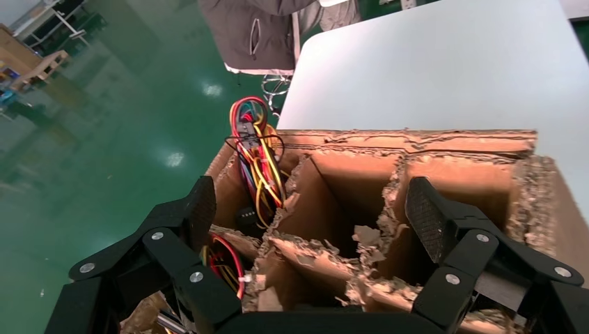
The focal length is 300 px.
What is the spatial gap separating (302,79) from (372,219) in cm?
55.6

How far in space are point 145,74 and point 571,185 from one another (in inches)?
136.57

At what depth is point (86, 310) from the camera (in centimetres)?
7.5

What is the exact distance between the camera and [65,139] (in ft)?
9.75

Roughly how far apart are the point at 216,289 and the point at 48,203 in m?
3.11

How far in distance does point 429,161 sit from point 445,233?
0.362 ft

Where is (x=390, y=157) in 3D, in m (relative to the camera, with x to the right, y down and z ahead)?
(0.073, -0.007, 0.232)

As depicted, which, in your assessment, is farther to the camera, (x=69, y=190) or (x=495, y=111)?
(x=69, y=190)

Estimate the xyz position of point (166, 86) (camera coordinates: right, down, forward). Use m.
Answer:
(-1.192, -0.749, 2.806)

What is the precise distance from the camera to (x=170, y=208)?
0.12 m

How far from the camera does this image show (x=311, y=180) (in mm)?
280

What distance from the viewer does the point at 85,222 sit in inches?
83.98

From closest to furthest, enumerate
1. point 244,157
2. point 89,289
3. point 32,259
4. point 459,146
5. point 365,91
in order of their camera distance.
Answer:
1. point 89,289
2. point 459,146
3. point 244,157
4. point 365,91
5. point 32,259

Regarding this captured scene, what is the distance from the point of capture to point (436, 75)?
2.016 ft

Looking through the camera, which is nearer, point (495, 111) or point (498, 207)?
point (498, 207)

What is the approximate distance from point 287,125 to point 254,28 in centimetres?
75.2

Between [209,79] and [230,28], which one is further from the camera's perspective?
[209,79]

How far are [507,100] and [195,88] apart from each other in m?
2.45

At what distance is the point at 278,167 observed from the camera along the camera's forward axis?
25.5cm

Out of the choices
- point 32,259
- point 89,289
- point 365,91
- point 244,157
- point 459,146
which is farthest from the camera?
point 32,259

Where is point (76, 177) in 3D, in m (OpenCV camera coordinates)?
(-1.816, 0.087, 2.504)

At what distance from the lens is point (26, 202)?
256.9cm

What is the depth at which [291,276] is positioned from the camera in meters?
0.26
